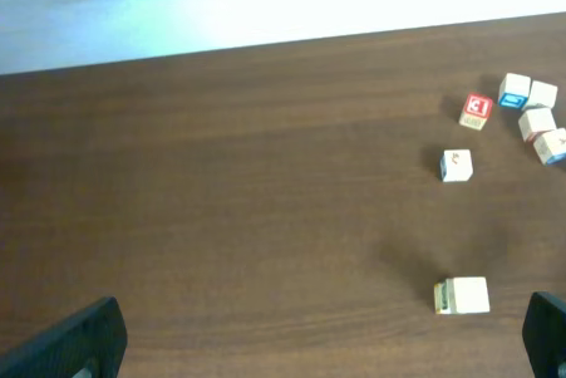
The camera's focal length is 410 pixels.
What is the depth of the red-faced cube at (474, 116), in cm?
50.9
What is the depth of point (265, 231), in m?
0.506
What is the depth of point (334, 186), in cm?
52.3
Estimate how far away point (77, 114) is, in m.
0.591
